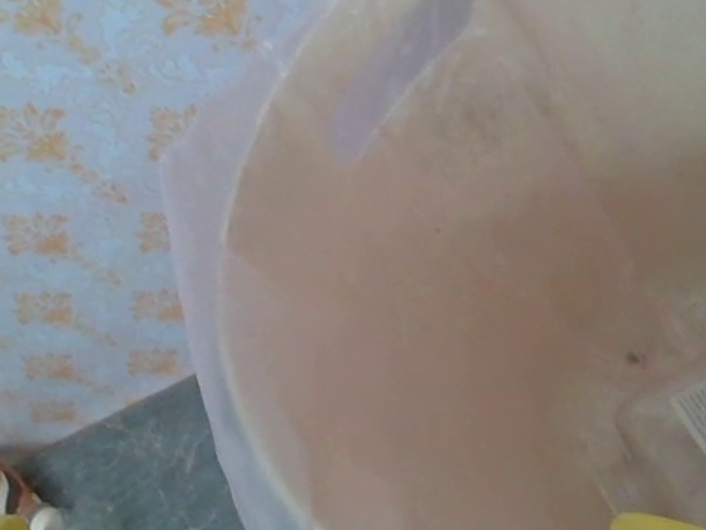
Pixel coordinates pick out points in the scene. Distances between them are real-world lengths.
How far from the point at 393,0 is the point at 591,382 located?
0.906 ft

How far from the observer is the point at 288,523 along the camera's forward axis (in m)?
0.170

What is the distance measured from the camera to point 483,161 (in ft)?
1.124

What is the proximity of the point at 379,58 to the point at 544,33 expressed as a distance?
0.078 metres

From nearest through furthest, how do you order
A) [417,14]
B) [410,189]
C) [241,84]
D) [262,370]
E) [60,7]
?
[262,370] → [241,84] → [417,14] → [410,189] → [60,7]

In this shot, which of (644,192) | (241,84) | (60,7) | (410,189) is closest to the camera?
(241,84)

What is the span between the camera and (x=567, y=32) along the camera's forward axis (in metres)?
0.307

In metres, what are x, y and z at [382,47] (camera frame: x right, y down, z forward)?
(0.012, -0.089, 0.284)

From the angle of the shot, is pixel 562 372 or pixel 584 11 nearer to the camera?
pixel 584 11

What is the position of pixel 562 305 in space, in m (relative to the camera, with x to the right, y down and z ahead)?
(0.126, 0.025, 0.420)

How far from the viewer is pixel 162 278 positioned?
53.7 centimetres

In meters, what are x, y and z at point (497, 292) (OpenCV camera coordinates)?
(0.080, 0.015, 0.384)

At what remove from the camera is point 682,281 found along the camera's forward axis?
0.420 meters

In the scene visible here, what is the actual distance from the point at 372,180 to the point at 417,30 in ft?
0.212

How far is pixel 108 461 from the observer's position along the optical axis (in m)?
0.659

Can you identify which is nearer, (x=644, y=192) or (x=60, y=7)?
(x=60, y=7)

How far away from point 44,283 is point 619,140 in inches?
16.48

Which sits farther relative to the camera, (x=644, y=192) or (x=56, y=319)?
(x=56, y=319)

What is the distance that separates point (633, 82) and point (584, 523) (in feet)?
0.745

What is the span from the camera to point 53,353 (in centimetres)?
59.7

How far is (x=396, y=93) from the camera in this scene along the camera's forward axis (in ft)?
0.977

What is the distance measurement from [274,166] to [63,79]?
0.641 ft

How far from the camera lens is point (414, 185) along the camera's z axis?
1.056ft
